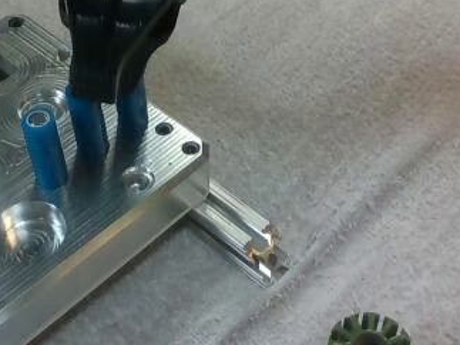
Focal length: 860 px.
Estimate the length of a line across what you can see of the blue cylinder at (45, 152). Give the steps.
True size ~ 4.7 cm
Edges: (34, 107), (54, 188)
Size in pixels = sqrt((54 - 34)**2 + (188 - 107)**2) = 83 px
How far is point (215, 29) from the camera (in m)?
0.625
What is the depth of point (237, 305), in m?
0.482
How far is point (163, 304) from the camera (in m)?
0.487
